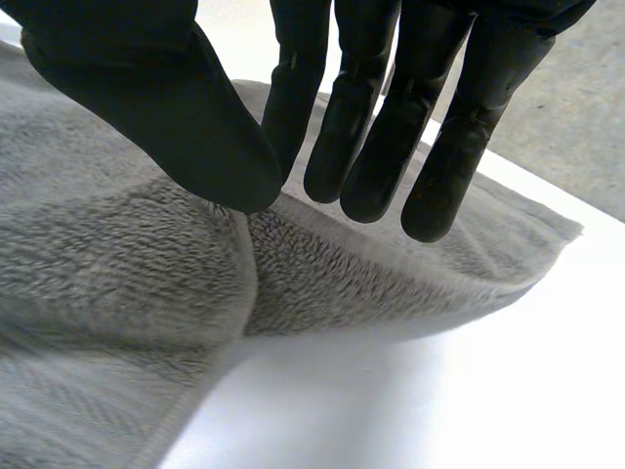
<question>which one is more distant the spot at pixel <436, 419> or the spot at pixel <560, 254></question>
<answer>The spot at pixel <560, 254>.</answer>
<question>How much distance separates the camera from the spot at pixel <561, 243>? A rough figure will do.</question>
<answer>Approximately 0.35 m.</answer>
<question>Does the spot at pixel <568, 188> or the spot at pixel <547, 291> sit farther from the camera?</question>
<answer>The spot at pixel <568, 188>.</answer>
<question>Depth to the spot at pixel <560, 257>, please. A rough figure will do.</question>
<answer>Approximately 0.33 m.</answer>
